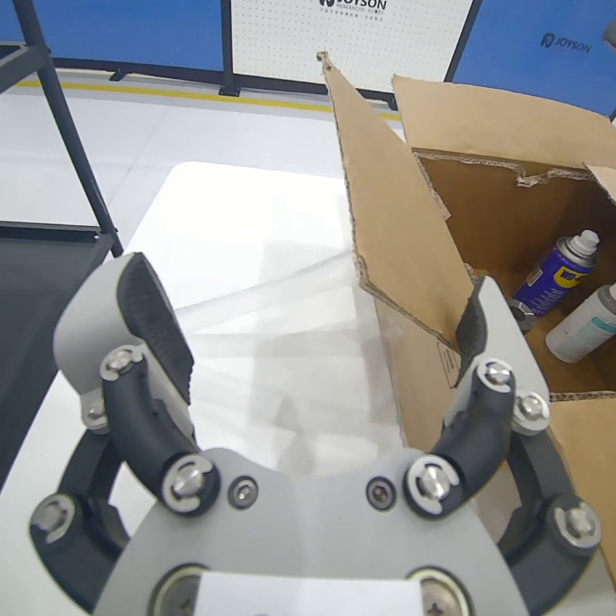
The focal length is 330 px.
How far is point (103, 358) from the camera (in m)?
0.09
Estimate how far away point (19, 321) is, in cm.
53.1
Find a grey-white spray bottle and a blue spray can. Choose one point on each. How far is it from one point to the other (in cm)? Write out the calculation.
Grey-white spray bottle: at (602, 312), depth: about 29.2 cm
Blue spray can: at (555, 275), depth: about 34.2 cm
Gap in the image plane: about 3.5 cm
Depth gap = 34.2 - 29.2 = 5.0 cm
Straight-line distance = sqrt(gap in the image plane^2 + depth gap^2) = sqrt(3.5^2 + 5.0^2) = 6.1 cm
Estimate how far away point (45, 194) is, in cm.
131.9
